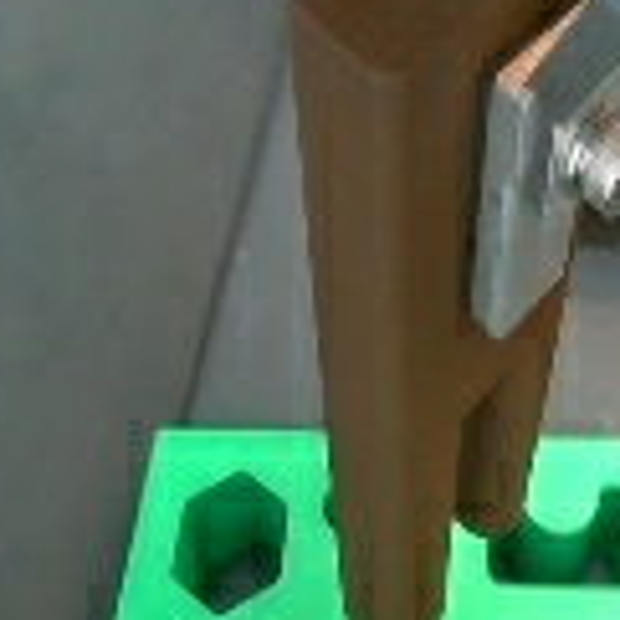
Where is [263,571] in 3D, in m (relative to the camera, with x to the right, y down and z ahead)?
(-0.022, 0.095, 0.388)

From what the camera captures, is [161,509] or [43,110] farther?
[43,110]

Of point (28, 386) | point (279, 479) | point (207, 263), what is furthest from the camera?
point (207, 263)

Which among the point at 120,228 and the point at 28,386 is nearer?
the point at 28,386

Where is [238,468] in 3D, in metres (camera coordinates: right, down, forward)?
(-0.032, 0.054, 0.368)

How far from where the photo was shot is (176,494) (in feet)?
1.20

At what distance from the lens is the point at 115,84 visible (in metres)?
0.48

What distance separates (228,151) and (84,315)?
0.15 meters

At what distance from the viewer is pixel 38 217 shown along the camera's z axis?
16.60 inches

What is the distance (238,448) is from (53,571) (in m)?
0.09

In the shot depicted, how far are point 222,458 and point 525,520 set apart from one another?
0.14 meters

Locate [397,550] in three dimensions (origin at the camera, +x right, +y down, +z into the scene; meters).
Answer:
(0.020, 0.041, 0.179)

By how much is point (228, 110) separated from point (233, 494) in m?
0.23

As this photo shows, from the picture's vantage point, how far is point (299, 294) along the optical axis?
1.595 feet

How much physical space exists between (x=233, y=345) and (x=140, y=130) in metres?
0.11

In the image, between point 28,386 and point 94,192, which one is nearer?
point 28,386

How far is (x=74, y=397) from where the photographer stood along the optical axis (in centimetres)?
40.3

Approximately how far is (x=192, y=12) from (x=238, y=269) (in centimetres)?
13.8

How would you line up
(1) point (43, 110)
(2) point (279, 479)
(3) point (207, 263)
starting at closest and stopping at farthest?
(2) point (279, 479) → (1) point (43, 110) → (3) point (207, 263)

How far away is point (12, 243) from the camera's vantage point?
40.7cm

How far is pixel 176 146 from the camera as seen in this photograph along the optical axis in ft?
1.64

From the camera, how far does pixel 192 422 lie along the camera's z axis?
44.9 cm

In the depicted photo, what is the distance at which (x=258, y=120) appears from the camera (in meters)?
0.56
